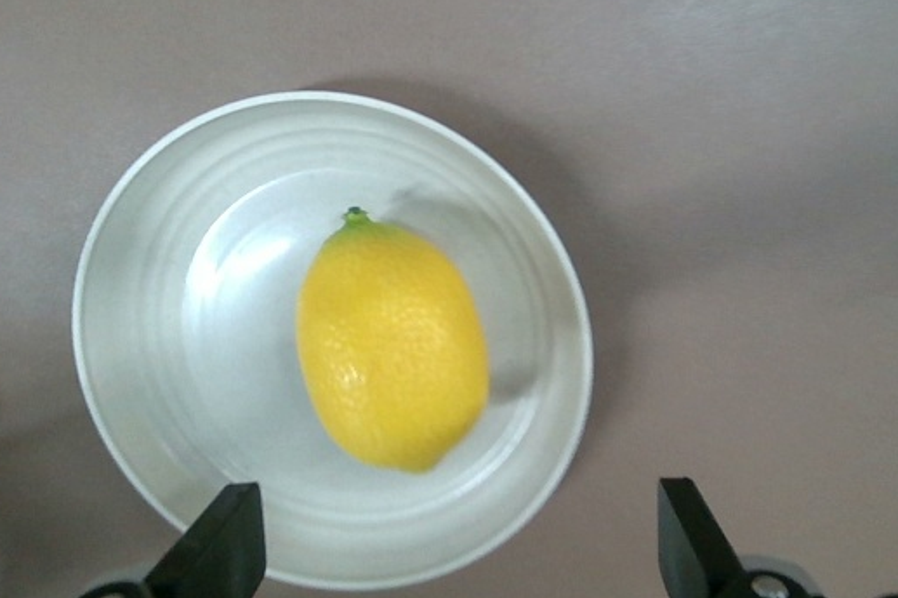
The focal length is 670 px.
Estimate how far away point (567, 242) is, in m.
0.264
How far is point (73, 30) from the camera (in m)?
0.261
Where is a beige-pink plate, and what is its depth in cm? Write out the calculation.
Position in the image: (138, 346)
Edges: (96, 219), (570, 460)
Apparent span = √((570 − 96)² + (460 − 219)²) = 532 px
Real span ≈ 20.0 cm
Distance = focal length × real span / apparent span = 670 × 20.0 / 532 = 25.2 cm
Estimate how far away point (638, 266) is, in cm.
26.4
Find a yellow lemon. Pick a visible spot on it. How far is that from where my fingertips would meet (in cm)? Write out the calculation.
Where the fingertips would meet: at (462, 489), depth ≈ 16.4 cm
Yellow lemon: at (391, 341), depth ≈ 20.5 cm
Forward = object depth − fingertip depth = 20.5 − 16.4 = 4.1 cm
Right of the fingertips ≈ -2.4 cm
Down from the fingertips ≈ -3.0 cm
Straight-line distance = √(forward² + right² + down²) = √(4.1² + (-2.4)² + (-3.0)²) = 5.6 cm
